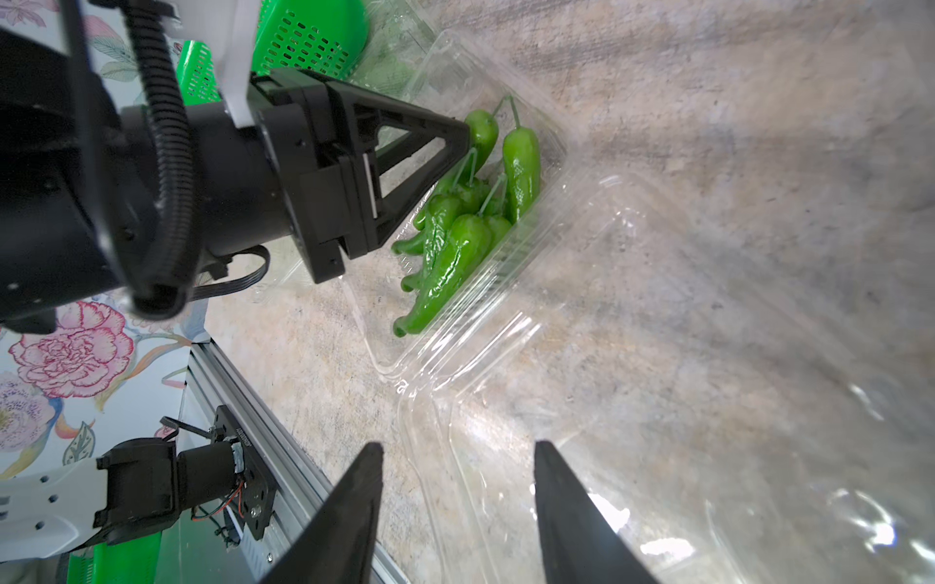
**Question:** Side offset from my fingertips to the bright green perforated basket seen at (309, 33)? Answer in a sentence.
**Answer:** Measured left/right from the fingertips, the bright green perforated basket seen at (309, 33) sits 13.7 centimeters left.

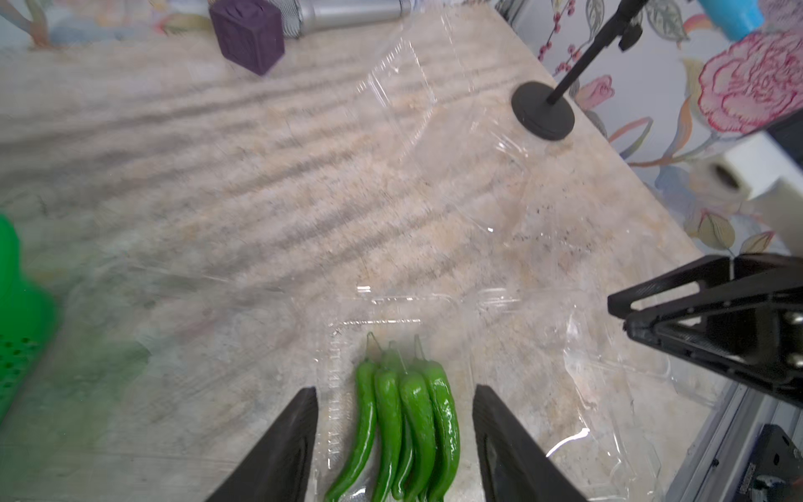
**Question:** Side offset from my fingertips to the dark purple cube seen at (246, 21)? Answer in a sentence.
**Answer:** Measured left/right from the fingertips, the dark purple cube seen at (246, 21) sits 16.9 centimeters left.

